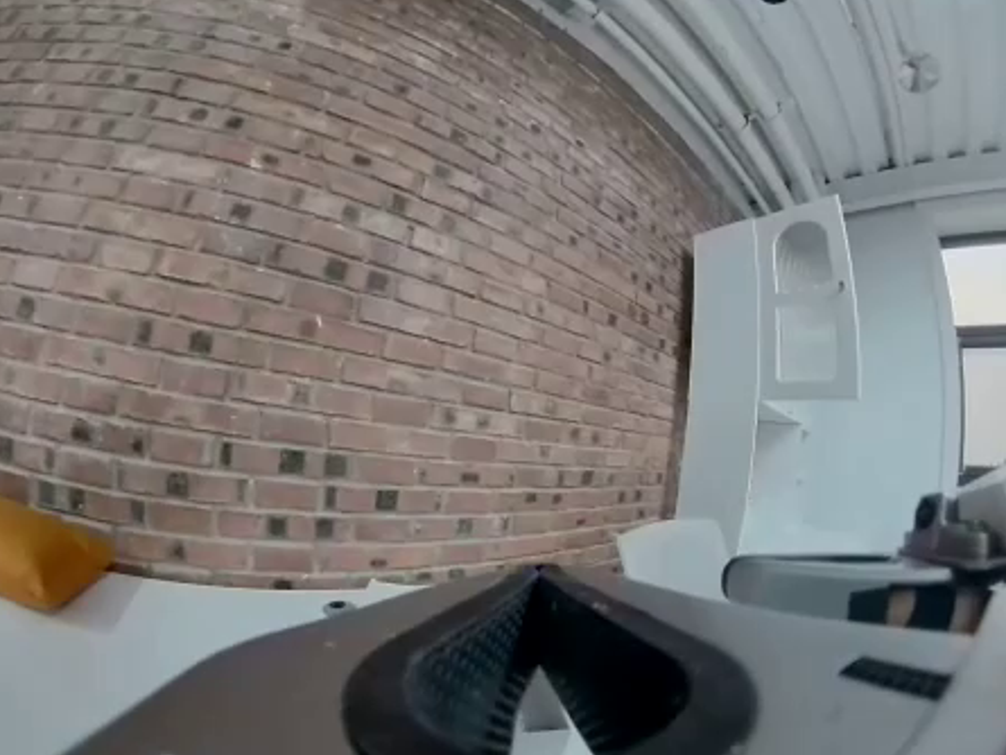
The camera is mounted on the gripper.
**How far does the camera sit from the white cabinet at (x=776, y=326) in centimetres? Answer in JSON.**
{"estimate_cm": 91.0}

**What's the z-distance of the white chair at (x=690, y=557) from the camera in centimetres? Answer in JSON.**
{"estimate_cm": 78.5}

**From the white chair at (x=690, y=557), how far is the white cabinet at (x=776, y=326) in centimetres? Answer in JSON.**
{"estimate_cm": 73.8}

